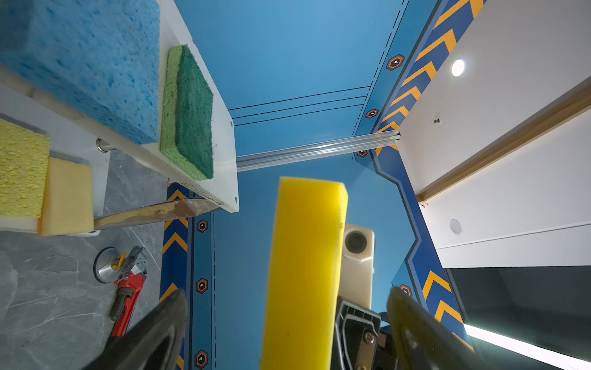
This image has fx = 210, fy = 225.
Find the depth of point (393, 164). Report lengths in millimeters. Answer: Roughly 840 mm from the viewpoint.
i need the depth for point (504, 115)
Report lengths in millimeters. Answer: The camera is 1484 mm from point (504, 115).
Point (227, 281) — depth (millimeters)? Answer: Roughly 727 mm from the viewpoint.
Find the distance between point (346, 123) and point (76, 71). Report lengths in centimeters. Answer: roughly 75.5 cm
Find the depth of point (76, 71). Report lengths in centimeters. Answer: Somewhere near 9.6 cm.
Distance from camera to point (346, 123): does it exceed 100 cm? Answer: no
